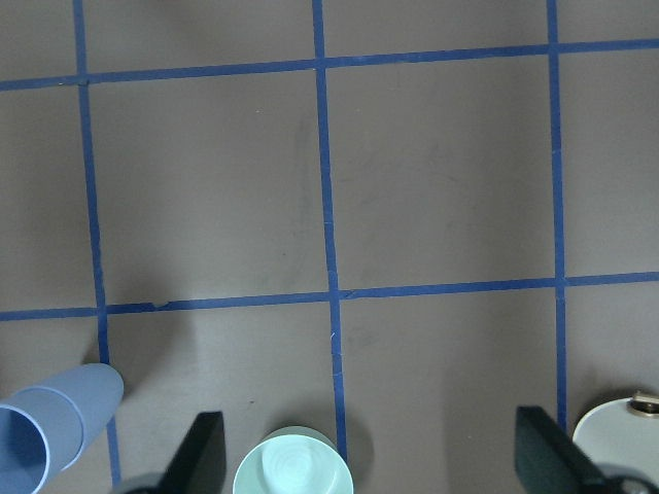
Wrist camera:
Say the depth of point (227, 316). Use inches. 19.3 inches
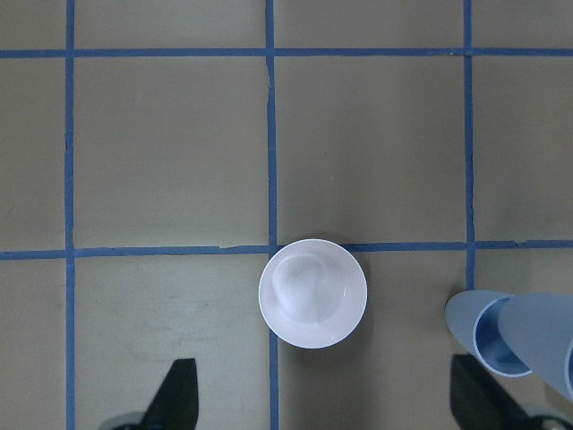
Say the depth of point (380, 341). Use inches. 19.7 inches
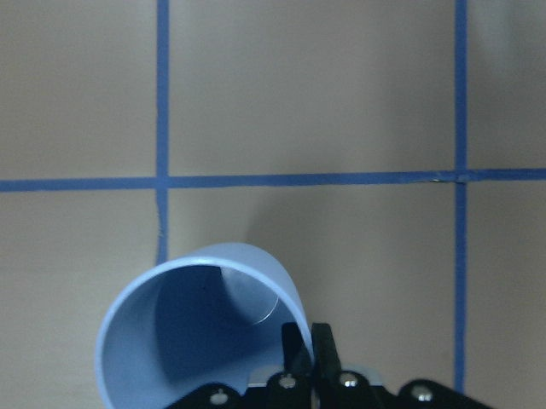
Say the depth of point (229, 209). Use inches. 13.1 inches
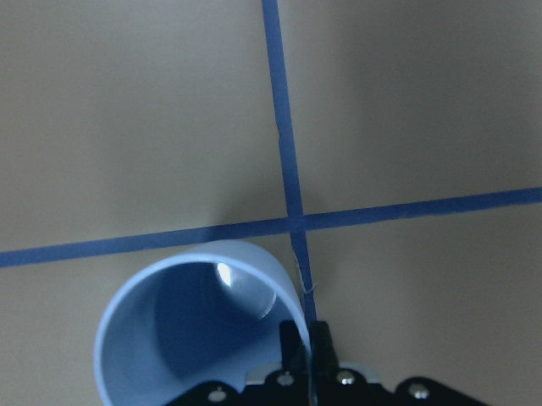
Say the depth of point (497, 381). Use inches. 10.2 inches
